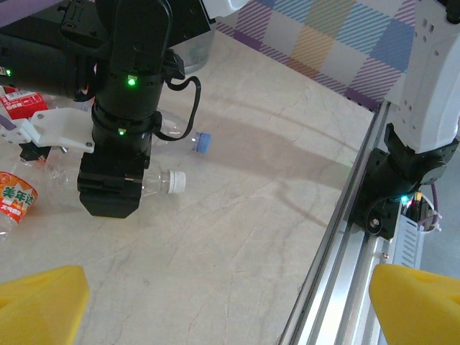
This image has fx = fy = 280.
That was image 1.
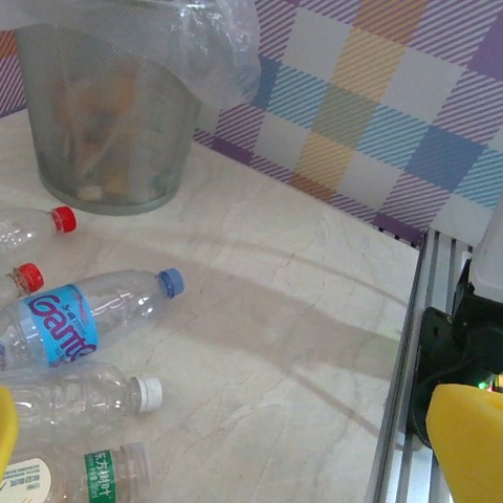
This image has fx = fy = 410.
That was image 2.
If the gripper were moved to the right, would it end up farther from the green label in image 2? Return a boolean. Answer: true
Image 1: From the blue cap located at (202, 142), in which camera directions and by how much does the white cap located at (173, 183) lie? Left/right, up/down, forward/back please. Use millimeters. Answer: left 35 millimeters, down 60 millimeters, back 44 millimeters
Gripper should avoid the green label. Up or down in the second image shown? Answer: up
